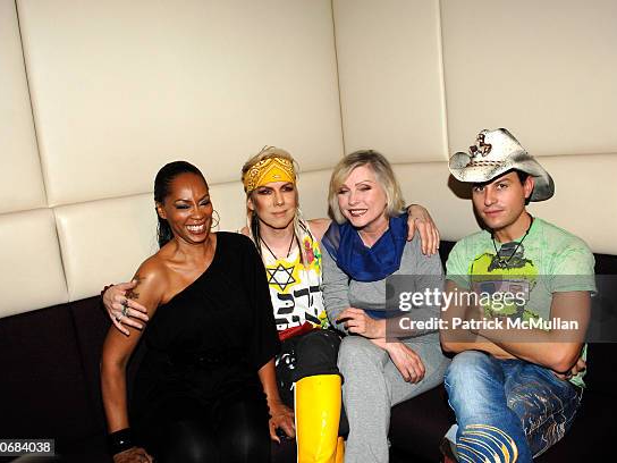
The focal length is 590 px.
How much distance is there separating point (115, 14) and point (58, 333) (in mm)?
1377

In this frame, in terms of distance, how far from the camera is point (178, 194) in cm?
229

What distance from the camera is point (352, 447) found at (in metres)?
2.16

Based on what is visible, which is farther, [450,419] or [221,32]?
[221,32]

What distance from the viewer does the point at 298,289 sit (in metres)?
2.58

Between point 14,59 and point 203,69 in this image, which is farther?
point 203,69

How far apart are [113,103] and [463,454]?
6.56 ft

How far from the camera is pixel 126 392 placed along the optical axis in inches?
91.5

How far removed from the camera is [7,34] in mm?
2373

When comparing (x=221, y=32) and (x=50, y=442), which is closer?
(x=50, y=442)

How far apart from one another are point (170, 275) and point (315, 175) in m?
1.19

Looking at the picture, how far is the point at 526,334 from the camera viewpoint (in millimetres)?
2034

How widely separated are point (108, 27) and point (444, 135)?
1.61m

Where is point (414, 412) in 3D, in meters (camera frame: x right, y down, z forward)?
(0.41, 0.70, 2.27)

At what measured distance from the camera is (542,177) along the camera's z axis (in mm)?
2302

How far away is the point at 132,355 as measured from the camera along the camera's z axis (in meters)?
2.46

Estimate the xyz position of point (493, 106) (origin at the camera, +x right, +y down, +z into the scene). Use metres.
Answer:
(0.82, -0.55, 2.59)

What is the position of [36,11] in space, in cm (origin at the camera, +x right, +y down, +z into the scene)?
(-110, -89, 242)

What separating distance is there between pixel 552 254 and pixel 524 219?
0.59ft

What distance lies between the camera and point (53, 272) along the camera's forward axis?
2.49 meters

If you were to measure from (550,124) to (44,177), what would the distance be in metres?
2.11
